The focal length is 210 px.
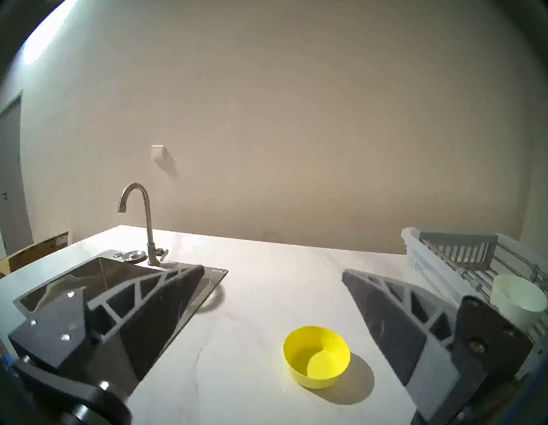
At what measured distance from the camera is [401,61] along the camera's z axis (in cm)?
86.2

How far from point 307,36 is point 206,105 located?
0.616m

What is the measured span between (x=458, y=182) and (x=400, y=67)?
65.1 cm

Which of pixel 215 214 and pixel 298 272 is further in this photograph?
pixel 215 214

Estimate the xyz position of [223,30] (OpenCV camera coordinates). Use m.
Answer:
(-0.260, -0.943, 0.943)

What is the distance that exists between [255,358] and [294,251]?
1.632 feet

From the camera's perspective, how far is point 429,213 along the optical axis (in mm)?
1025

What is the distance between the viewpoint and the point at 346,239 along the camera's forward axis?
1135mm

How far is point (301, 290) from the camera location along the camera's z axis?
1.944 feet

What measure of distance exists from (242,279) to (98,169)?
1.359 m

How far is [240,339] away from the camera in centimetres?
42.2

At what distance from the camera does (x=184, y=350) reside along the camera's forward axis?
0.383 meters

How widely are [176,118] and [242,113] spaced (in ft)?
1.257

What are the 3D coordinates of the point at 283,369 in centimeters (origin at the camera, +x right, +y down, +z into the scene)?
(1.8, 28.7, 35.6)

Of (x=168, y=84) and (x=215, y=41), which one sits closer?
(x=215, y=41)

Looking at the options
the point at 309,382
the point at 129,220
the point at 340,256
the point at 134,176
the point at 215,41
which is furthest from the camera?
the point at 129,220

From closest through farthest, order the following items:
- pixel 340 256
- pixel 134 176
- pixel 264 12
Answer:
pixel 340 256 < pixel 264 12 < pixel 134 176

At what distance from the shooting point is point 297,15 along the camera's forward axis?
877mm

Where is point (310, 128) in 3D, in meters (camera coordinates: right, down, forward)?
(0.182, -0.416, 1.021)

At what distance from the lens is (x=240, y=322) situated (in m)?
0.467

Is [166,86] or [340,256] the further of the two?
[166,86]

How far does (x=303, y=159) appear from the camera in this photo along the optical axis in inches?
41.91

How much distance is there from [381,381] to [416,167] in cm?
99.5
